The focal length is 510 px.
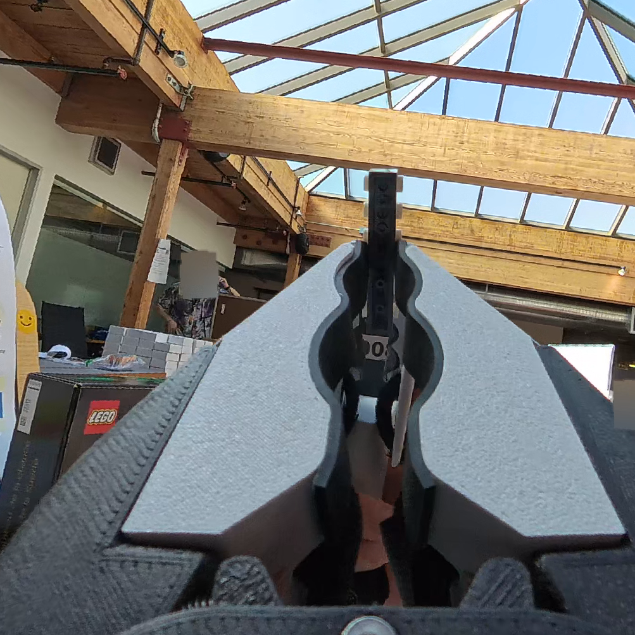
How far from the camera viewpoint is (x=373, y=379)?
24.7cm

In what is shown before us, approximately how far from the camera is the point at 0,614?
0.064m

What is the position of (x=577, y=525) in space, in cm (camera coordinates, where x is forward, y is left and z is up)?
(6.2, -3.4, -2.6)

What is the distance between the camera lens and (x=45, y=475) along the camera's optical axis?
1.303ft

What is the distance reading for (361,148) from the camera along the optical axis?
4794 mm

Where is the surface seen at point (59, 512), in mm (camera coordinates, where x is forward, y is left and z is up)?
(74, 33, -25)

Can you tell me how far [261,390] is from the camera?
8.9 cm

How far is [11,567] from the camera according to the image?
6.9 cm

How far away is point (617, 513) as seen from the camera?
0.206ft

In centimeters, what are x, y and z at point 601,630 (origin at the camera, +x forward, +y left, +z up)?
(5.0, -3.0, -3.2)

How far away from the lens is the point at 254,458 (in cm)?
7.7

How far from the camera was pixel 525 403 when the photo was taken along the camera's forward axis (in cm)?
7.9
